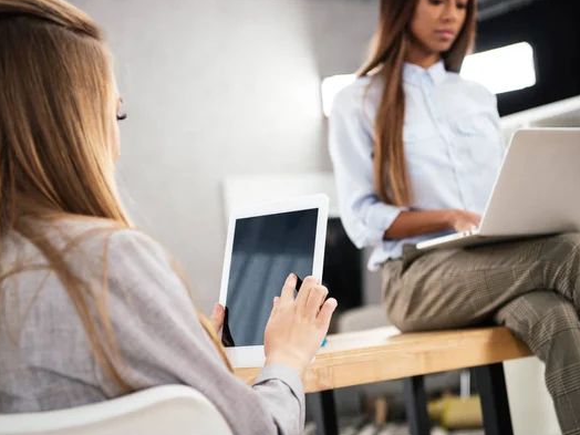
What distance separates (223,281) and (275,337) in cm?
24

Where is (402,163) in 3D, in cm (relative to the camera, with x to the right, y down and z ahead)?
(24, -11, 166)

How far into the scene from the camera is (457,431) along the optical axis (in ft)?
11.6

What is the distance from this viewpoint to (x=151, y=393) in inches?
22.9

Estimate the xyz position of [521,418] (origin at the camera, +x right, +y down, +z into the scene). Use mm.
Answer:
(591, 513, 2001)

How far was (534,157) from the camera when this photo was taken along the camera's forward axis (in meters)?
1.33

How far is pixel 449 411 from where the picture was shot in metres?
3.55

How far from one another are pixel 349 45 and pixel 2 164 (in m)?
4.16

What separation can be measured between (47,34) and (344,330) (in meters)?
3.44

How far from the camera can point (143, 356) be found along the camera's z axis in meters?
0.64

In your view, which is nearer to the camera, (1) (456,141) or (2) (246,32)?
(1) (456,141)

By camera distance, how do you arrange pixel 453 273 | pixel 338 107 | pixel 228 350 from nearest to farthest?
pixel 228 350
pixel 453 273
pixel 338 107

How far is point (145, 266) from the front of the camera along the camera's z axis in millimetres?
659

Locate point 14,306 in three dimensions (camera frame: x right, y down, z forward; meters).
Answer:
(-0.23, 0.07, 0.64)

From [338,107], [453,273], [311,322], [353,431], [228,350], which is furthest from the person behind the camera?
[353,431]

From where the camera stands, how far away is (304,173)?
14.5 feet

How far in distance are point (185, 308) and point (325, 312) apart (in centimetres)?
23

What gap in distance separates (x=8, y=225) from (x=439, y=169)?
3.88 feet

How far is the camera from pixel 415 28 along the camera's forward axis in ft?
5.95

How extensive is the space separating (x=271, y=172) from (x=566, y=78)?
171 centimetres

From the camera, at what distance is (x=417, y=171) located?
5.53 feet

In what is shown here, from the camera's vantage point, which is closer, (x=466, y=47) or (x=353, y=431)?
(x=466, y=47)
